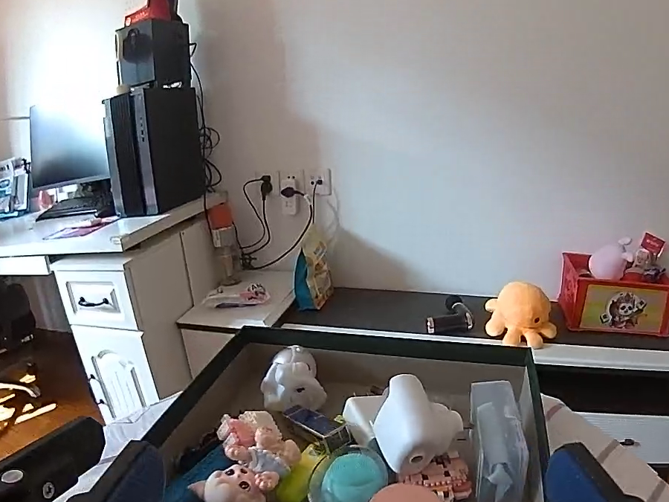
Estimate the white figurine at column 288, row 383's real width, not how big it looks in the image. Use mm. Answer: Roughly 46 millimetres
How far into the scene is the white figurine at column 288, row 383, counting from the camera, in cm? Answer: Roughly 38.6 centimetres
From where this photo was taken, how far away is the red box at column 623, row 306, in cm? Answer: Roughly 111.3 centimetres
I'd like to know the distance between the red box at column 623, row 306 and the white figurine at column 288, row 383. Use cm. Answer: Roughly 108.7 centimetres
